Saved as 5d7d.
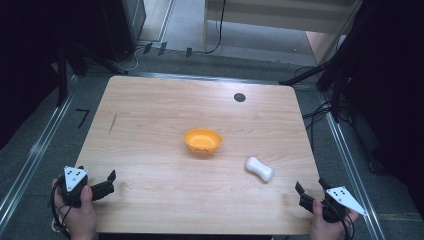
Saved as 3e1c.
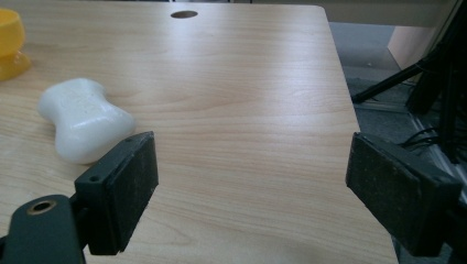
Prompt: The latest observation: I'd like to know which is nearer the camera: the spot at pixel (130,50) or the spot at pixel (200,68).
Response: the spot at pixel (200,68)

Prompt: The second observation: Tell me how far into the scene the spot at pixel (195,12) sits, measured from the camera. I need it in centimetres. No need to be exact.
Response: ~47 centimeters

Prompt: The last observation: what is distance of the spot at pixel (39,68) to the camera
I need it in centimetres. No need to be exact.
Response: ~30 centimeters

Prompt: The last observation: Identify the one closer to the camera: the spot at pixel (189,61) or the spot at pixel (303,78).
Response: the spot at pixel (303,78)

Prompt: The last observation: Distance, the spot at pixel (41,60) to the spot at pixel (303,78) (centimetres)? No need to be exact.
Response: ~35 centimeters

